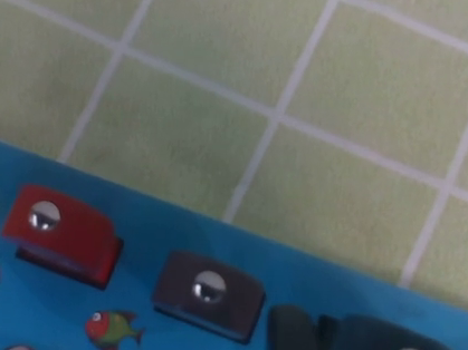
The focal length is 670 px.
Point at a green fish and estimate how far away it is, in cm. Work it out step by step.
Position in the image: (107, 327)
Edge pixels: (93, 343), (135, 316)
Size in pixels = √((135 - 93)² + (343 - 316)²) = 50 px
True size ≈ 1.3 cm
Distance from the camera = focal length × true size / size in pixels = 670 × 1.3 / 50 = 17.4 cm
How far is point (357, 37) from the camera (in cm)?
19.6
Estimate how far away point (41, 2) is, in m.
0.205
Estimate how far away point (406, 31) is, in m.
0.196
